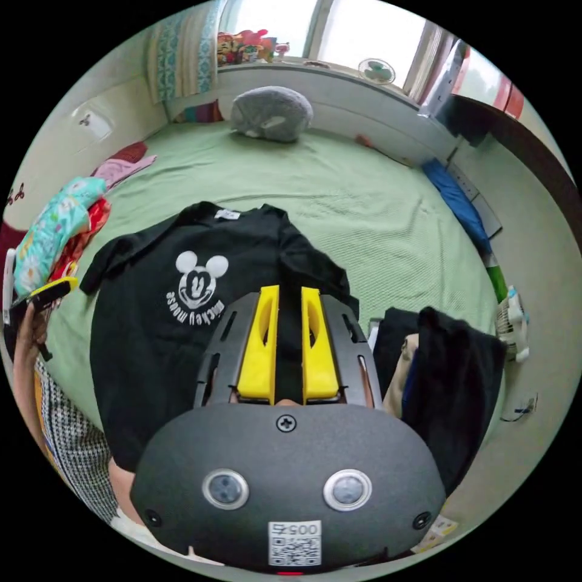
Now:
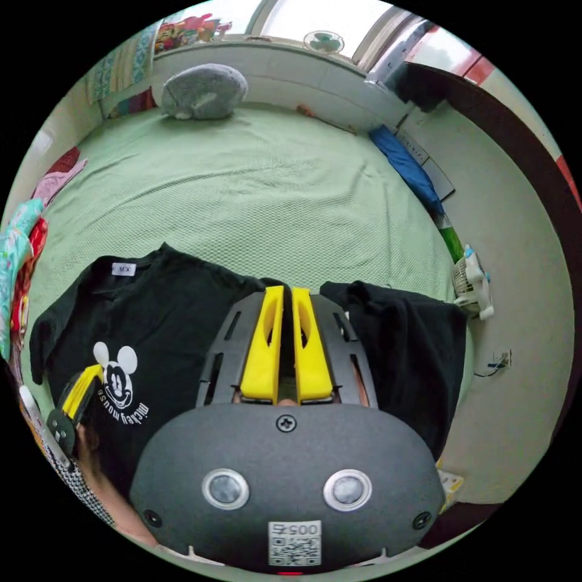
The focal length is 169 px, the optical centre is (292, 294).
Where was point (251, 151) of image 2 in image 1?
[320, 178]
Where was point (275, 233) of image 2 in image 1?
[345, 258]
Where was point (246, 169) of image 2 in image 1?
[317, 195]
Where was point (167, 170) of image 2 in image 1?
[244, 184]
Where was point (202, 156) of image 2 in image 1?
[275, 176]
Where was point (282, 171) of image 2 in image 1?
[349, 200]
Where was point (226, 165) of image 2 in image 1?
[299, 189]
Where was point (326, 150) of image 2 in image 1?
[386, 183]
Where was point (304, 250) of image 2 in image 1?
[369, 277]
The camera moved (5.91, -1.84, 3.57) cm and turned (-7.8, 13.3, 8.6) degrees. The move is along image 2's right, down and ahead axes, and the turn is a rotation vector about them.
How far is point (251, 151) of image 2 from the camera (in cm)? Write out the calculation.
In image 1: (320, 178)
Lens distortion: too large to triangulate
Depth by eye ~ 48.8 cm
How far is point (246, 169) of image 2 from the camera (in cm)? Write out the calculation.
In image 1: (317, 195)
Lens distortion: too large to triangulate
Depth by eye ~ 44.9 cm
